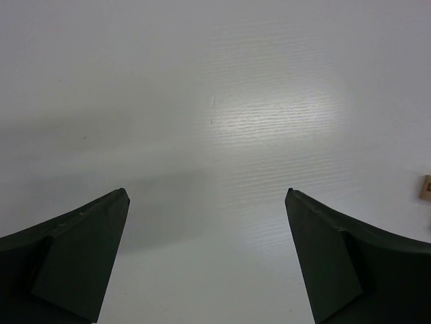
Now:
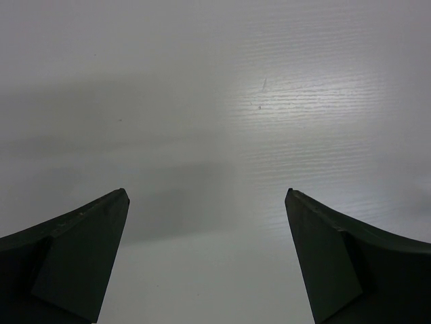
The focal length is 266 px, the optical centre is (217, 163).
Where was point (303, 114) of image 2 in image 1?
[250, 126]
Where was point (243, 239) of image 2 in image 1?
[205, 243]
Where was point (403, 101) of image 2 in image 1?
[334, 111]
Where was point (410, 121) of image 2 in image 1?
[341, 128]
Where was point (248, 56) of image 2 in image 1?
[197, 78]
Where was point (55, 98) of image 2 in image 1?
[19, 121]
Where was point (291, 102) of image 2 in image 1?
[238, 116]
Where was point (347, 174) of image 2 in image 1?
[294, 177]
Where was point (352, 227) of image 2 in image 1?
on the gripper
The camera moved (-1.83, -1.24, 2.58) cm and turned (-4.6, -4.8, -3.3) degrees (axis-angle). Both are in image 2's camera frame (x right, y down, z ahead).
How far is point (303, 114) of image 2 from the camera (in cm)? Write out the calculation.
Match in image 1: (250, 126)
Lens distortion: small
With the camera's turn undone = (250, 126) rotated by (4.6, 4.8, 3.3) degrees = (276, 106)
Parallax in x = 276 - 303 = -27 px
Pixels from centre = 276 - 217 = 59 px
Depth = (focal length * move right - pixels from centre * move ahead) / parallax = (266 * (-1.83) - 59 * 2.58) / (-27) = (-486.78 - 152.22) / (-27) = -639 / (-27) = 23.7 cm
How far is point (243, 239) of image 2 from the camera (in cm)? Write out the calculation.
Match in image 1: (205, 243)
Lens distortion: small
With the camera's turn undone = (205, 243) rotated by (4.6, 4.8, 3.3) degrees = (223, 220)
Parallax in x = 223 - 243 = -20 px
Pixels from centre = 223 - 217 = 6 px
Depth = (focal length * move right - pixels from centre * move ahead) / parallax = (266 * (-1.83) - 6 * 2.58) / (-20) = (-486.78 - 15.48) / (-20) = -502.26 / (-20) = 25.1 cm
